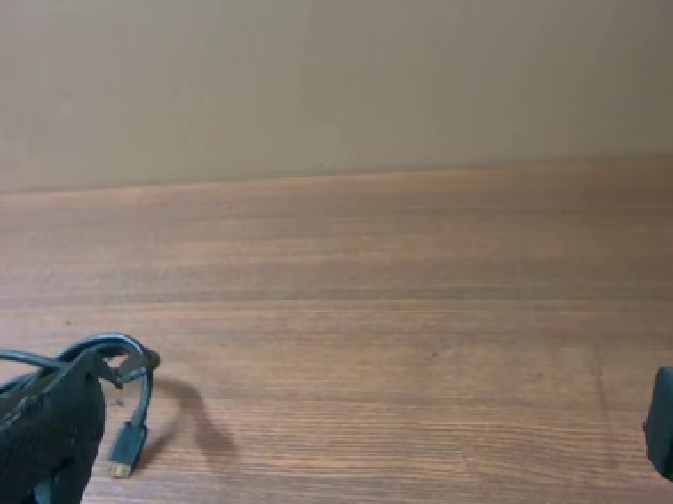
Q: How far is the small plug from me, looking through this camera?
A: 13.0in.
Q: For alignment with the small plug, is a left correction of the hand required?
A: Yes.
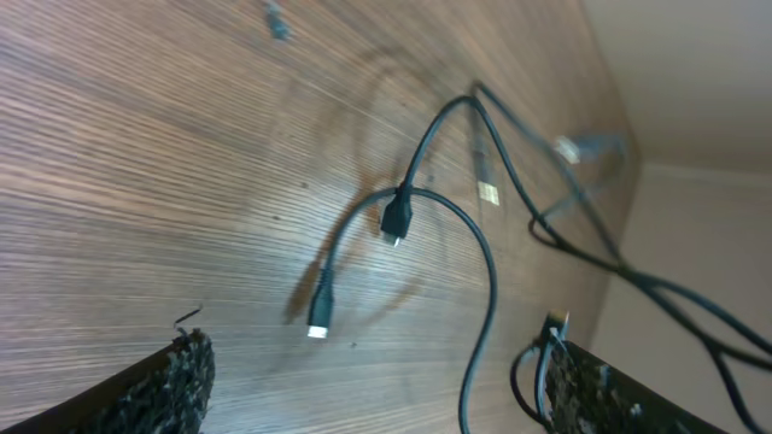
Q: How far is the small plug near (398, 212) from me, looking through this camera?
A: 12.0in.
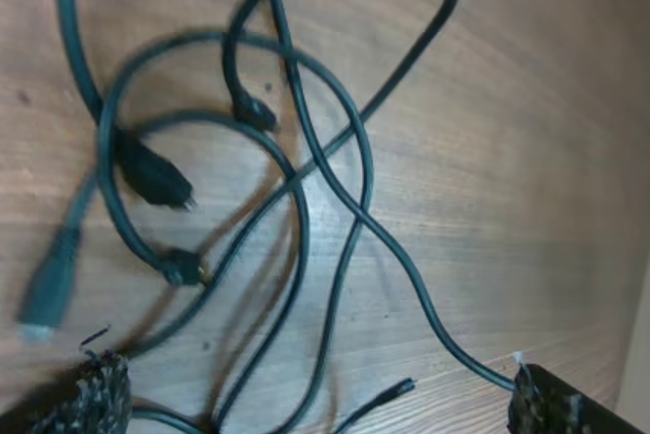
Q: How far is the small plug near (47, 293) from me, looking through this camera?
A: 7.5in.
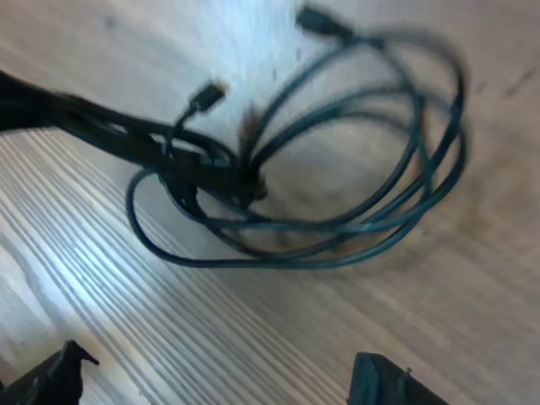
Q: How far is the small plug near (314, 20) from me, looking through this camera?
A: 12.2in.
